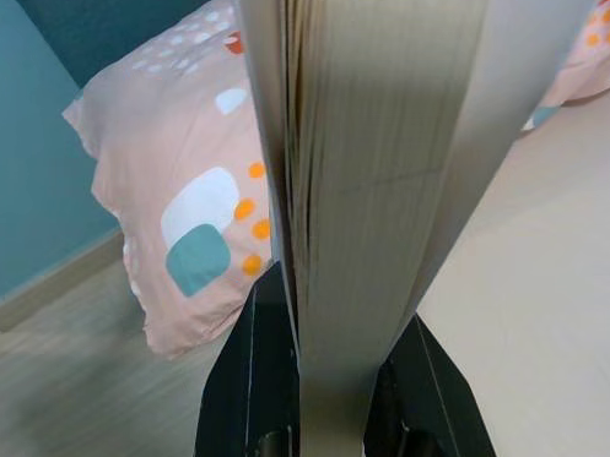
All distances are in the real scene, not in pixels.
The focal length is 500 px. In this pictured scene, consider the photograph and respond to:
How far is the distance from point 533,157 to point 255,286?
390mm

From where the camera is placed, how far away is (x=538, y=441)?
28.0 cm

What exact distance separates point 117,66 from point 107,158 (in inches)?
5.58

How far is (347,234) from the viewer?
5.8 centimetres

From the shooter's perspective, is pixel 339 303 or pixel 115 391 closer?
pixel 339 303

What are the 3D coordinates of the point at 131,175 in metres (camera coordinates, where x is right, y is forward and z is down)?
(-0.143, 0.407, -0.043)

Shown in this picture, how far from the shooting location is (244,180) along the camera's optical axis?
36.1 cm

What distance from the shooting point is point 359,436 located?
84 millimetres

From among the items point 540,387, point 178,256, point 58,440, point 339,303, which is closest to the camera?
point 339,303

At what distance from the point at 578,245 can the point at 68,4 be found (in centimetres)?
56.3

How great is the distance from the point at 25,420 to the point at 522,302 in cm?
86.8

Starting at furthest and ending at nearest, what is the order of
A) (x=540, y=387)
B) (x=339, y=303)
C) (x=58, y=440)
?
(x=58, y=440) > (x=540, y=387) > (x=339, y=303)

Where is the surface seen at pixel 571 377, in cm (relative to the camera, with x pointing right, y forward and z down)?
(15.2, 29.8, 8.6)

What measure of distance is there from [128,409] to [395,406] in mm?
882

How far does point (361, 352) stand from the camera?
0.070 metres

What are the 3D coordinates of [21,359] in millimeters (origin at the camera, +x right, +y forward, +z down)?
(-530, 919, 246)

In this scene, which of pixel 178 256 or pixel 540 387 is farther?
pixel 178 256

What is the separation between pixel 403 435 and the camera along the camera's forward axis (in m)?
0.066

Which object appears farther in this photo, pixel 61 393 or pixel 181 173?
pixel 61 393

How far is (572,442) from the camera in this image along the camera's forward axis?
27.7cm

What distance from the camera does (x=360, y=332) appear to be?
0.220 ft

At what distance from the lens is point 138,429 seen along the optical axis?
826 mm

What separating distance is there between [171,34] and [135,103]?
0.119 meters
